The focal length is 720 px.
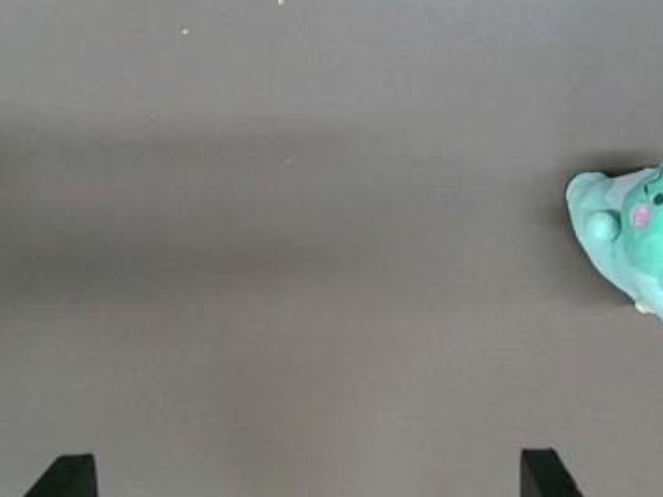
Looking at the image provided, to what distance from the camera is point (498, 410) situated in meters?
0.681

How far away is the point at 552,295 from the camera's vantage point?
0.644m

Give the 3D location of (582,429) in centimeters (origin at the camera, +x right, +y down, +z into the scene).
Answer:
(23.8, 17.1, 68.2)

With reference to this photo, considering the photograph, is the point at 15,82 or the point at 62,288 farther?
the point at 62,288

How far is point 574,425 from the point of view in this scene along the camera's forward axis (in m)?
0.681

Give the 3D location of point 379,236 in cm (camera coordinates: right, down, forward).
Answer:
(4.3, -1.1, 63.7)

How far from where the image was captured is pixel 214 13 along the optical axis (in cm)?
58.9

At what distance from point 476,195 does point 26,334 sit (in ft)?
1.427

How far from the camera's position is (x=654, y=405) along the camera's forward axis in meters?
0.670

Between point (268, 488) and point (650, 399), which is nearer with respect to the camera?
point (650, 399)

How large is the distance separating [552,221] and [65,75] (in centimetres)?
43.8

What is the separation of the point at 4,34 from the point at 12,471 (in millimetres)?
424

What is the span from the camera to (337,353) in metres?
0.673

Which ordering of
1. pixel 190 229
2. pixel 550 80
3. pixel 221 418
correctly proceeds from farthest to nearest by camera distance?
pixel 221 418, pixel 190 229, pixel 550 80

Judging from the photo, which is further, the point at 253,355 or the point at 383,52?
the point at 253,355

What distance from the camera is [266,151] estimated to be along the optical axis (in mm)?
621

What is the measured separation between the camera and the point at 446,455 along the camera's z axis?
2.292 feet

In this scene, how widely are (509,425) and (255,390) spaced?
0.796 feet

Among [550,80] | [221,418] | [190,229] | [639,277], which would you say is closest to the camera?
[639,277]

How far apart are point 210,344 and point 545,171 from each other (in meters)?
0.340

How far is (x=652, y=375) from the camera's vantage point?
661 mm

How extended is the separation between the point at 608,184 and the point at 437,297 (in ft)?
0.592

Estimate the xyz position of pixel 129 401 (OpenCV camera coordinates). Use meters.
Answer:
(-0.192, 0.145, 0.702)
